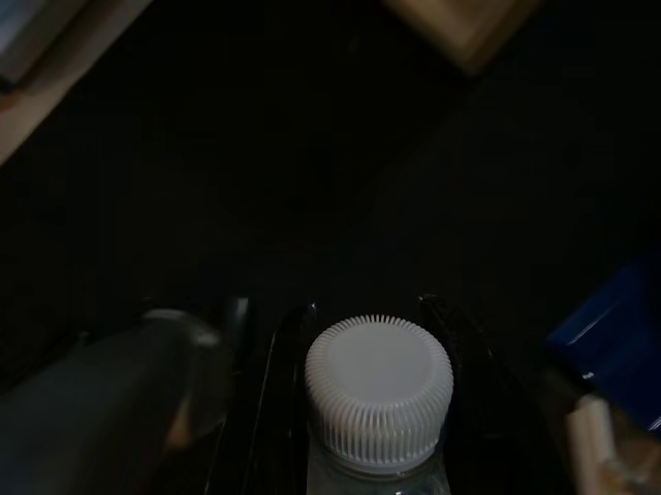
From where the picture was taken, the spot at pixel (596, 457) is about 56.9 centimeters away.
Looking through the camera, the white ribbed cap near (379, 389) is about 6.8 centimeters away.
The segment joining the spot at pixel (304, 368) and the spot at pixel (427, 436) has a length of 2.3 centimeters.
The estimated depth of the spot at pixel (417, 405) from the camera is 6.6 centimeters.
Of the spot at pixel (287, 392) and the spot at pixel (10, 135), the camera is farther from the spot at pixel (10, 135).
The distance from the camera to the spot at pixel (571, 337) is 62.8 centimeters.
